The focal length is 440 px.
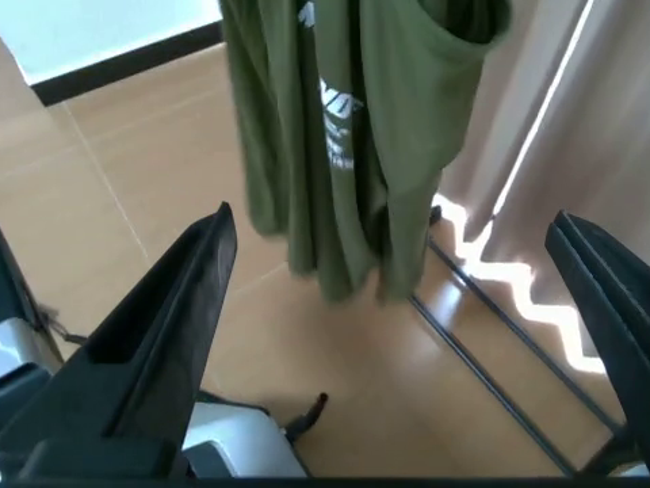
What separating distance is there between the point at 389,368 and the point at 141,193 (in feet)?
3.112

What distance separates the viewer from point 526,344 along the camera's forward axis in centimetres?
108.0

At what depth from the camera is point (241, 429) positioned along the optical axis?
0.773m

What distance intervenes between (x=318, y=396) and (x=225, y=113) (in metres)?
1.059

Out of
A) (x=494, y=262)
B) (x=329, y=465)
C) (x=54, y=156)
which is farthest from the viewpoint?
(x=54, y=156)

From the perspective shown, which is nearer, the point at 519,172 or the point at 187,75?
the point at 519,172

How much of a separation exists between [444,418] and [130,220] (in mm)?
1065

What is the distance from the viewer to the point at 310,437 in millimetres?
1006

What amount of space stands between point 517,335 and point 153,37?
175.6cm

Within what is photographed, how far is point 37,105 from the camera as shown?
1704 millimetres

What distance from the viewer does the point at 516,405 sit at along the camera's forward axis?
1.003 meters

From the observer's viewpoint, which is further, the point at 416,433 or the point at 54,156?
the point at 54,156

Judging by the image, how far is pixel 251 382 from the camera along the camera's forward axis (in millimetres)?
1083

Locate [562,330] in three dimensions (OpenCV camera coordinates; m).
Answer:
(0.619, 0.224, 1.094)

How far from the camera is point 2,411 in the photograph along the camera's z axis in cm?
36.9

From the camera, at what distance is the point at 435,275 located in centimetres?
119.8

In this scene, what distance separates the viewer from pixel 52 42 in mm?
1640

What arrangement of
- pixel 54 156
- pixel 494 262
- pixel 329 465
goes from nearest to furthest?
pixel 329 465
pixel 494 262
pixel 54 156

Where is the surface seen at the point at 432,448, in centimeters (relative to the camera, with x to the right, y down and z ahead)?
(24.4, 46.0, 97.2)

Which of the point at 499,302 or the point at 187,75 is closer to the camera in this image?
the point at 499,302

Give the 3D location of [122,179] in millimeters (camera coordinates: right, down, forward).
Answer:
(-652, -209, 1485)

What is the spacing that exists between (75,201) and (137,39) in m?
0.764

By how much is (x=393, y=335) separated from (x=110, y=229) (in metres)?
0.902
